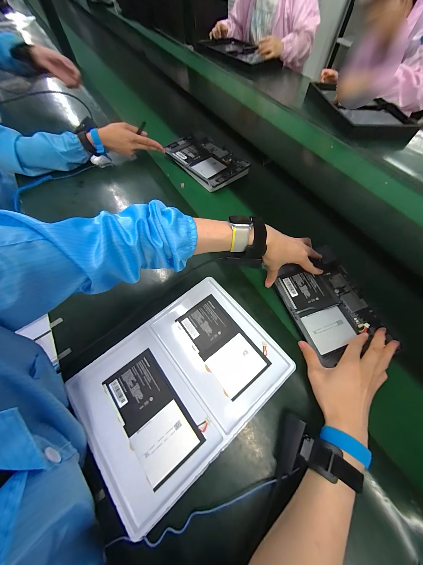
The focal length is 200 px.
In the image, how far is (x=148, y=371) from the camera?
354 mm

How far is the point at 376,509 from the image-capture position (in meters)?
0.261

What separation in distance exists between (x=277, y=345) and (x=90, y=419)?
1.084ft

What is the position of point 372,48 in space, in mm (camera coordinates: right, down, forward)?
(760, -1097, 886)

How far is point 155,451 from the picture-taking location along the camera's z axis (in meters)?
0.302

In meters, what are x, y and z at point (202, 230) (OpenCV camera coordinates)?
(-0.013, -0.081, 0.313)

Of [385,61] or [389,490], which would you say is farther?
[385,61]

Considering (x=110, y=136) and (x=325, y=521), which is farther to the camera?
(x=110, y=136)

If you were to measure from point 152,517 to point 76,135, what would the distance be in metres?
0.856

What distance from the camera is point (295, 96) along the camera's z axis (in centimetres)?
120.6

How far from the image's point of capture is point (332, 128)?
2.494 feet

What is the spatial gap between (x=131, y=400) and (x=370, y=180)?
882mm

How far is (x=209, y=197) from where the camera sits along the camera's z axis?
1.979 feet

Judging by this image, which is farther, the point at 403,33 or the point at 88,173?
the point at 403,33

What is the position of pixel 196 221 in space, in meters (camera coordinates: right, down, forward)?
(-0.023, -0.099, 0.324)

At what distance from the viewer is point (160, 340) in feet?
1.246

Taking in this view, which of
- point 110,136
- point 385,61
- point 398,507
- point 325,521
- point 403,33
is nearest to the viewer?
point 325,521

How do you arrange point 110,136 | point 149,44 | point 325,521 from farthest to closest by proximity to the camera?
point 149,44
point 110,136
point 325,521

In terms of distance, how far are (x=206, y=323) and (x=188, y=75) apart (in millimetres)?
1577

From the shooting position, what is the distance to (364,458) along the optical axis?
0.238m

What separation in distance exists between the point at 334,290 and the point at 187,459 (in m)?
0.397

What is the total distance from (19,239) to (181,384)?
29.9 centimetres

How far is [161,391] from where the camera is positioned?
33.9 cm
